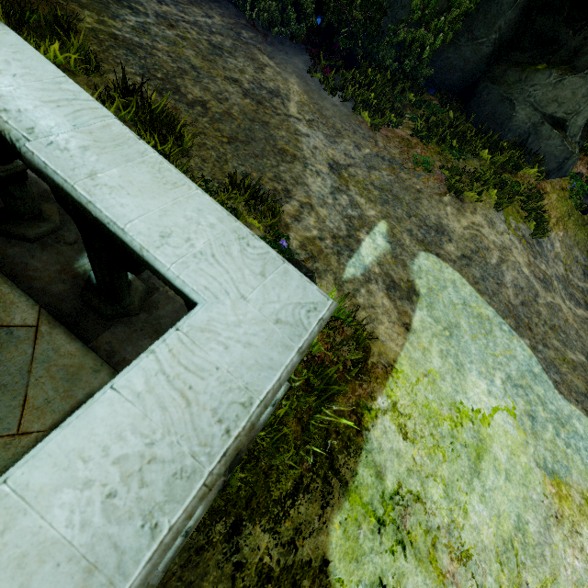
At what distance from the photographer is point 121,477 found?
473 mm

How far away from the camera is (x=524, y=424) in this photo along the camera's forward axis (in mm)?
3861

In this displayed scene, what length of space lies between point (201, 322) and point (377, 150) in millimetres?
7016

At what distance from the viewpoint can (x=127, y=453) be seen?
0.49 metres

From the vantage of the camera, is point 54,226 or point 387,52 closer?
point 54,226

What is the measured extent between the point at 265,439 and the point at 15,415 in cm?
163

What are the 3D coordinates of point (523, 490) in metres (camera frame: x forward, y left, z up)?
(3.29, -2.56, -2.19)

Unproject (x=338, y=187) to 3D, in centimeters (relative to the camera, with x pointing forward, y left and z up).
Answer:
(507, -77, 183)

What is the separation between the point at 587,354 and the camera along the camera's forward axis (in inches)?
220

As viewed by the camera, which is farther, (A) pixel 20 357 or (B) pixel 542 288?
(B) pixel 542 288

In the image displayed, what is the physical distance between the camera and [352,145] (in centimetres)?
624

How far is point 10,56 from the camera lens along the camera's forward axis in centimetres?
79

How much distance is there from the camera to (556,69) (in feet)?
23.0

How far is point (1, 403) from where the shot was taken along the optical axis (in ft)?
3.67

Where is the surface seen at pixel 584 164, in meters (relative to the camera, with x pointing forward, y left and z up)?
(8.73, -8.64, 3.83)

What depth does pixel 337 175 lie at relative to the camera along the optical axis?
5301 millimetres

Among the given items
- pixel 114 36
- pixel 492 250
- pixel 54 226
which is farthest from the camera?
pixel 492 250

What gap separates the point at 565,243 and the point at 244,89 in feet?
28.5

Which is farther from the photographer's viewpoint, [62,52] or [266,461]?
[62,52]

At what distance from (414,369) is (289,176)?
3271 millimetres

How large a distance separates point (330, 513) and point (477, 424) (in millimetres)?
2287

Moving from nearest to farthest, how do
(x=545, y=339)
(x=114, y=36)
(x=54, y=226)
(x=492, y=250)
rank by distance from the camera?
1. (x=54, y=226)
2. (x=114, y=36)
3. (x=545, y=339)
4. (x=492, y=250)

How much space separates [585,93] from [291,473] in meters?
10.2
